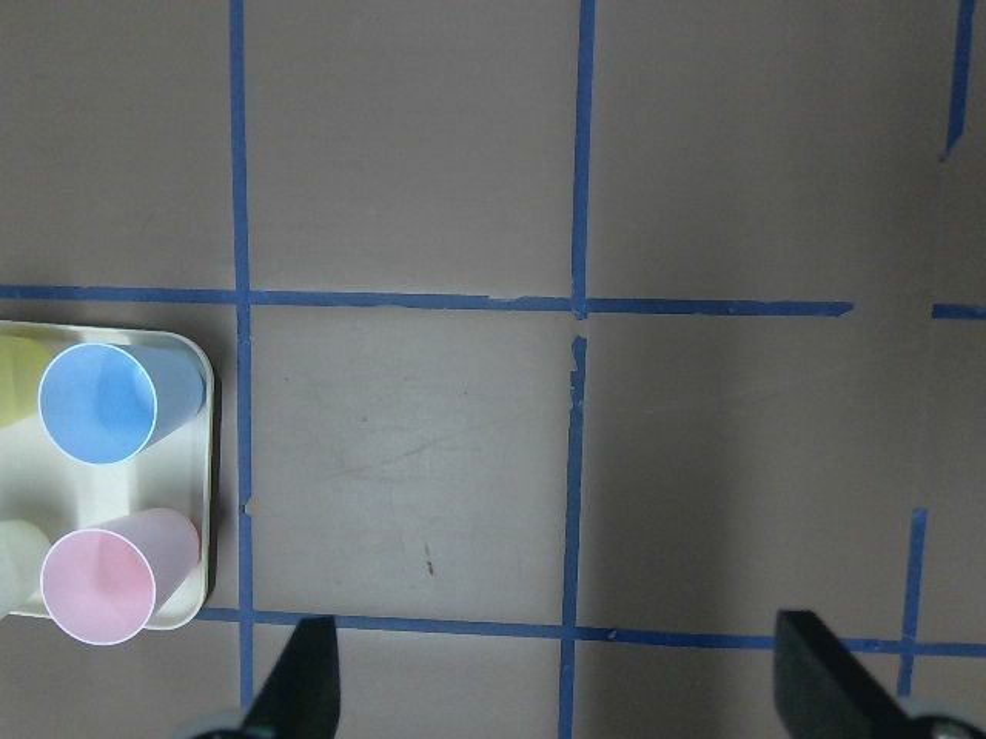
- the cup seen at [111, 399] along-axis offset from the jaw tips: 336 mm
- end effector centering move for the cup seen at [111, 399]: Left: 283 mm and up: 0 mm
